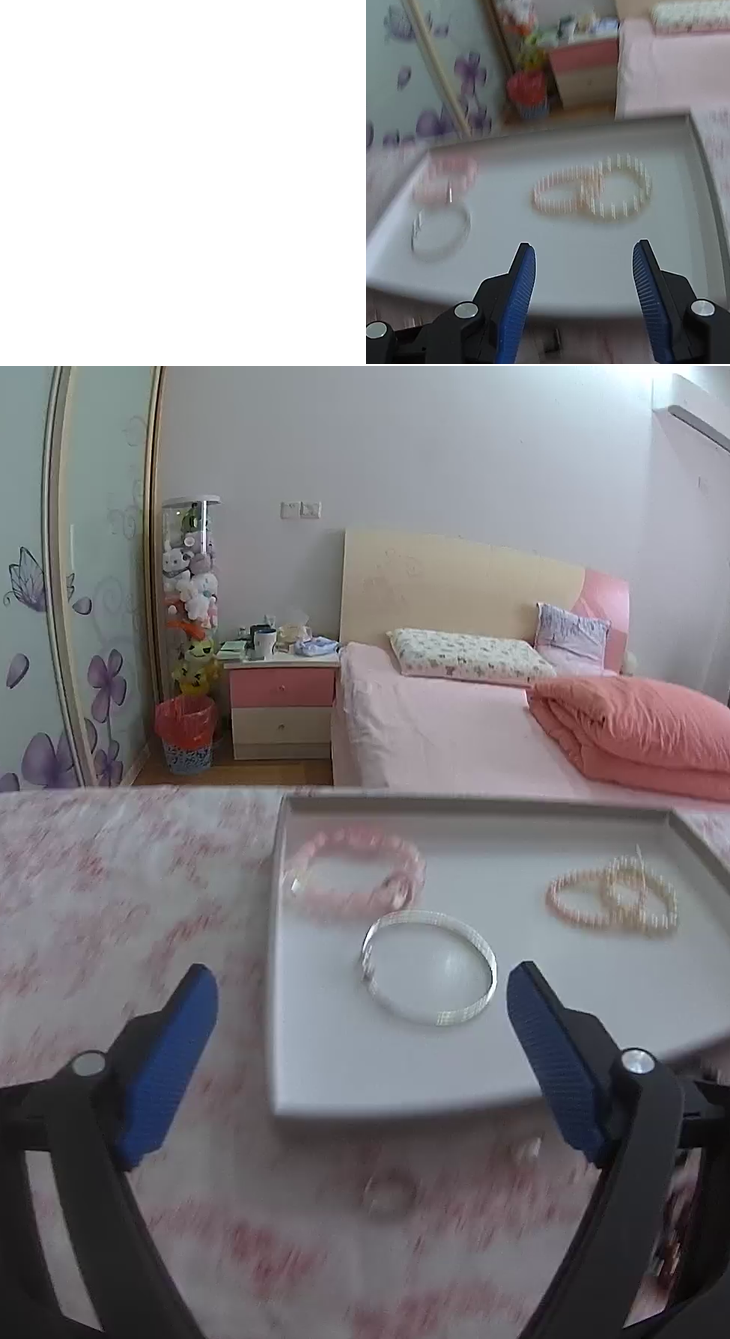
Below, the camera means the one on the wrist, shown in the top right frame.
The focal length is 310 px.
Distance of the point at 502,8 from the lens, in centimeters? About 184.8 centimeters from the camera.
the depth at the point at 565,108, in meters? Maybe 2.073 meters.
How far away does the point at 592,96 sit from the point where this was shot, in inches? I'd estimate 77.2 inches.
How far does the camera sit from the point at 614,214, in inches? Looks like 9.8 inches.
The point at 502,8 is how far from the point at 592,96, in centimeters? Close to 86.9 centimeters.
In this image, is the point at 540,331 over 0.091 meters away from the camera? yes
